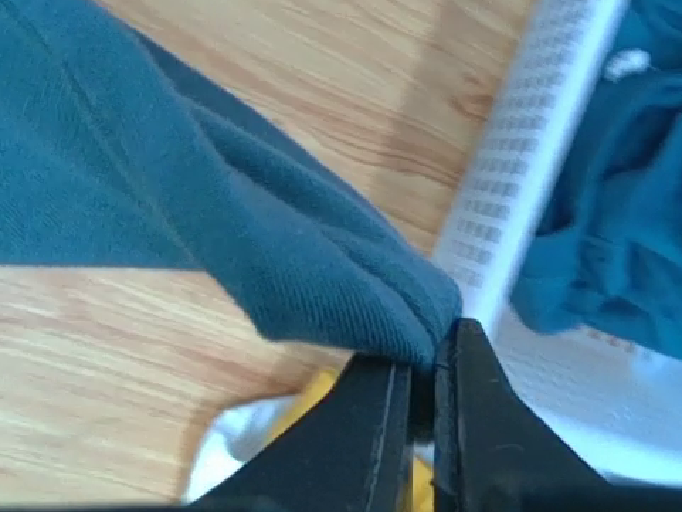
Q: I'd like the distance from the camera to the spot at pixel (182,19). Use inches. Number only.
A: 15.7
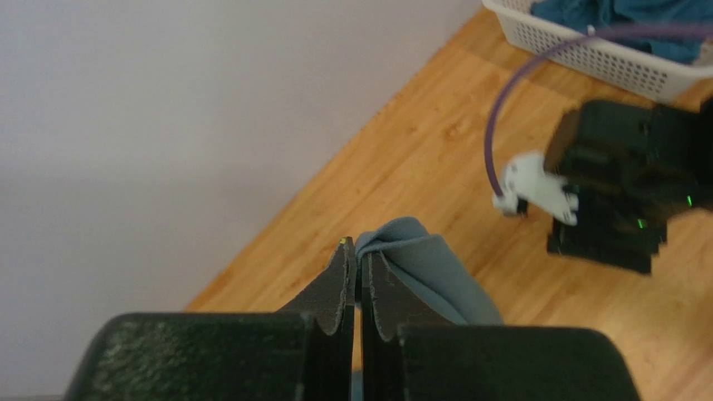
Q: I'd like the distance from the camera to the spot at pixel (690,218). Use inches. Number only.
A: 17.9
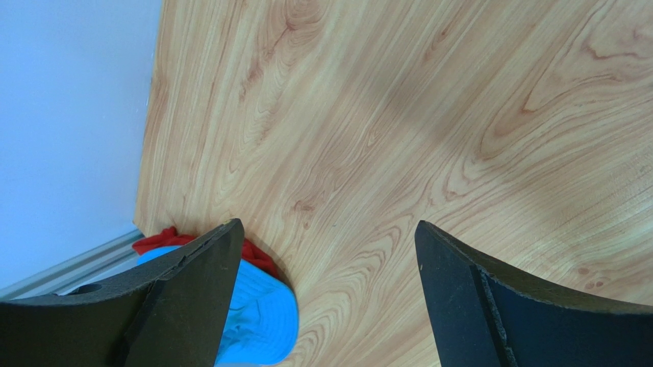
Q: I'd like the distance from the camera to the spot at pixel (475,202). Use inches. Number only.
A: 9.1
